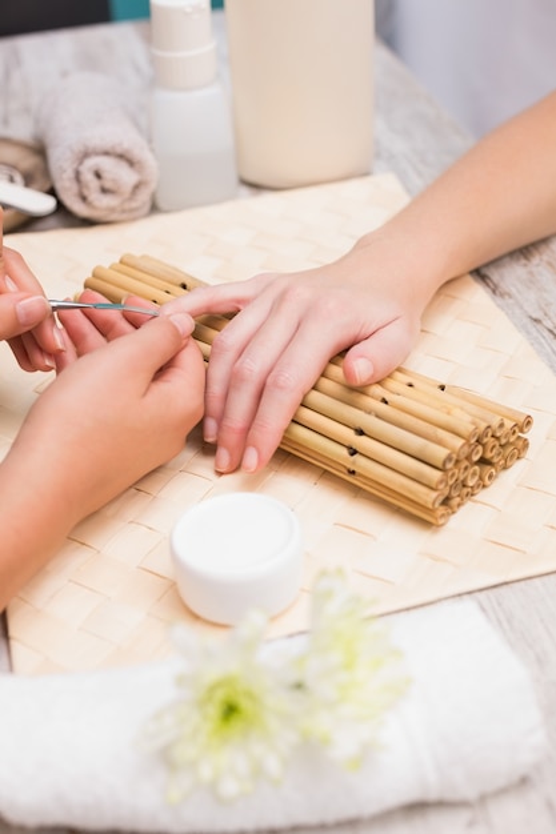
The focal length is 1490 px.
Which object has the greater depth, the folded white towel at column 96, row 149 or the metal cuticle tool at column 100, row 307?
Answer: folded white towel
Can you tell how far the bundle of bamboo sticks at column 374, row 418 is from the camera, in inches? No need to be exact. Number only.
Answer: 32
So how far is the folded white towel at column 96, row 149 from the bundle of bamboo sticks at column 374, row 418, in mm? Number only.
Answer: 364
